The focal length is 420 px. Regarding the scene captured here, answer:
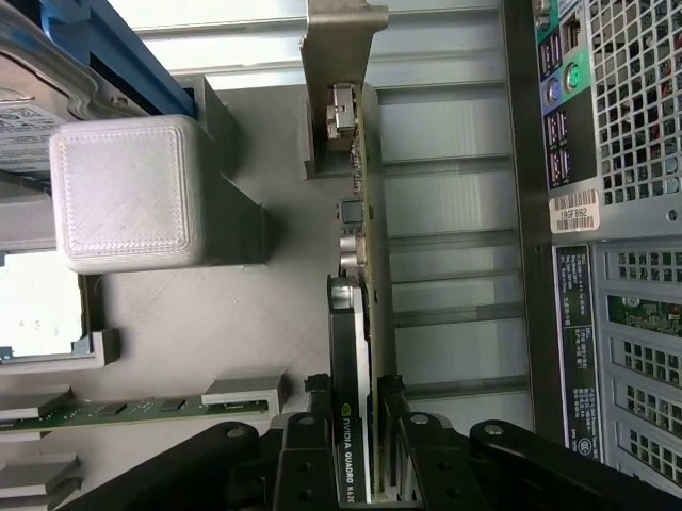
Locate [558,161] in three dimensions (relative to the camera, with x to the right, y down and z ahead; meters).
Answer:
(0.103, -0.047, 0.196)

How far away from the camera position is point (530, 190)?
0.678ft

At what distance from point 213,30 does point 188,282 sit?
0.14m

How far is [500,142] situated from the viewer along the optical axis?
0.729 feet

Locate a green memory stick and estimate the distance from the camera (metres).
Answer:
[140,409], 0.202 metres

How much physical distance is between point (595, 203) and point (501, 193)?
5.6 cm

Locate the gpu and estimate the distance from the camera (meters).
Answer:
(352, 319), 0.141 meters

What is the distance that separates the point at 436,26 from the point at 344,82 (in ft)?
0.40

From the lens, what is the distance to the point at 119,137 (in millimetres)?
76

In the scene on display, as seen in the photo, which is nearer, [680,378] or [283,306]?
[680,378]

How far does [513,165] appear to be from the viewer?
209 millimetres

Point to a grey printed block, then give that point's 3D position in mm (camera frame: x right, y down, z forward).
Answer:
[128, 193], at (-38, -12, 76)

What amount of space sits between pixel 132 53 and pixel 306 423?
11.3 cm

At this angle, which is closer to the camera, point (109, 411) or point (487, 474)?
point (487, 474)

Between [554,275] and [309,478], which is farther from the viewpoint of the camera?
[554,275]

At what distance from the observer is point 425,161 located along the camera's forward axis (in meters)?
0.22

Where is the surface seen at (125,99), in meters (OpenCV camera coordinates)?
(-0.064, -0.048, 0.123)

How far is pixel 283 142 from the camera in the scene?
218mm

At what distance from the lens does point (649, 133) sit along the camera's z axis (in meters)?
0.14

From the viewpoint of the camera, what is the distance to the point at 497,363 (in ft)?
0.74
